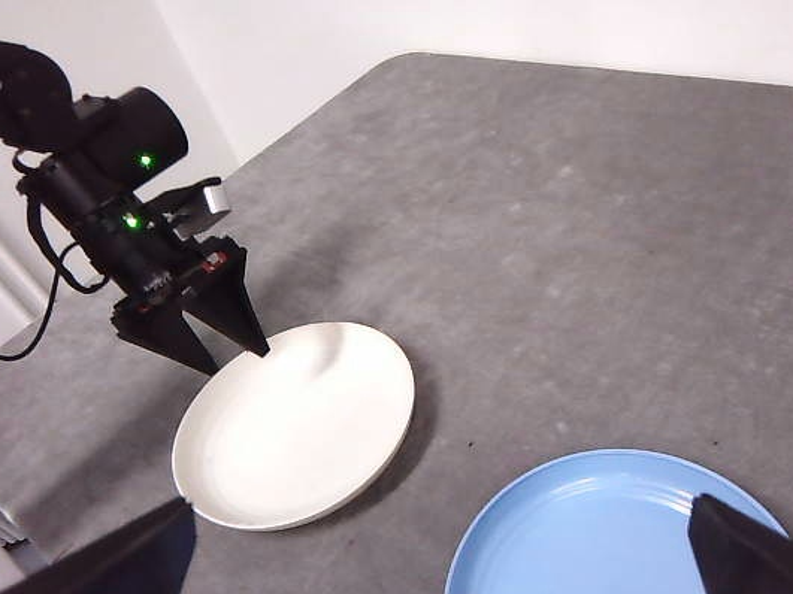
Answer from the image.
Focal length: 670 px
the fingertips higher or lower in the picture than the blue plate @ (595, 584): higher
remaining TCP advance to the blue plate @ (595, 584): 21.9 cm
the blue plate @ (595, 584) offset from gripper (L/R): 9.0 cm to the right
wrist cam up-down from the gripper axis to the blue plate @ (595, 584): 19.9 cm down
